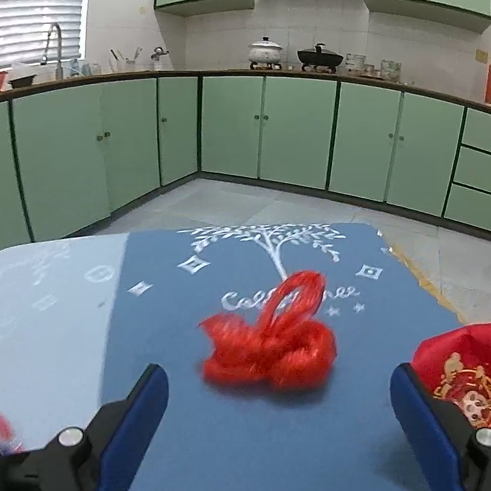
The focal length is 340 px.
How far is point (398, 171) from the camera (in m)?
1.801
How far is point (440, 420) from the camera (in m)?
0.079
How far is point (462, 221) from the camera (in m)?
1.786
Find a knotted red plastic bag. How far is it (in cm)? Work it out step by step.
Pixel: (288, 350)
Opposite edges: (208, 335), (328, 328)
Size in the image = √((328 - 208)² + (335 - 328)²) = 120 px
Actual size ≈ 8.1 cm
Distance from the camera = focal length × actual size / size in the image = 340 × 8.1 / 120 = 22.9 cm
